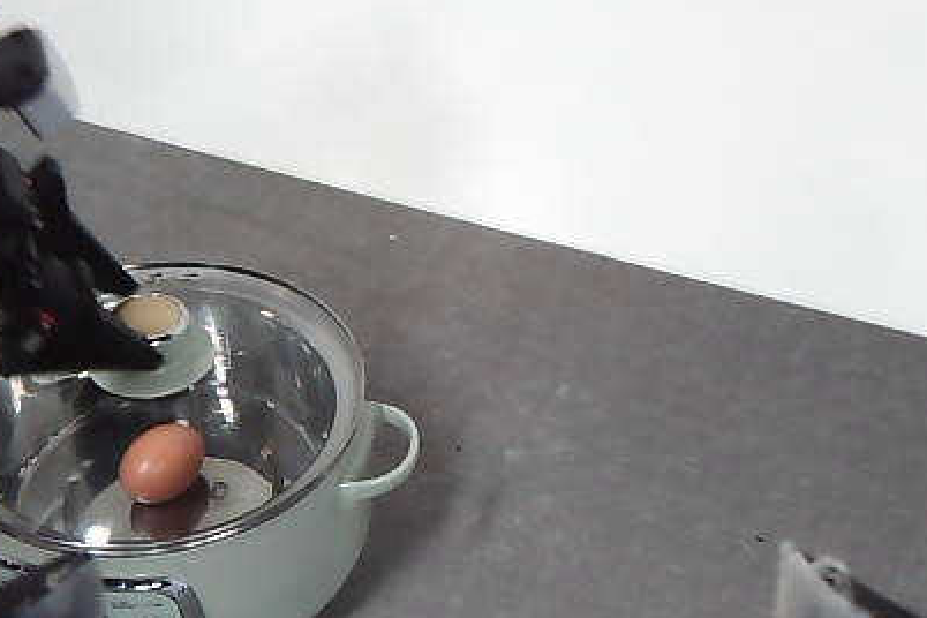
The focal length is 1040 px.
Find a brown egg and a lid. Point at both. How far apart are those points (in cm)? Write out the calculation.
Brown egg: pixel (160, 466), depth ~ 62.2 cm
Lid: pixel (33, 448), depth ~ 64.4 cm
Offset in the image plane ~ 8.4 cm
Depth offset = 64.4 - 62.2 = 2.2 cm
Distance = sqrt(offset in the image plane**2 + depth offset**2) = sqrt(8.4**2 + 2.2**2) = 8.7 cm
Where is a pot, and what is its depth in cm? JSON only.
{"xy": [217, 575], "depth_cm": 53.9}
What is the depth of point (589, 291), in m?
0.907
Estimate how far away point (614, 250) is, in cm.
95.0
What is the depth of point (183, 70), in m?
0.987
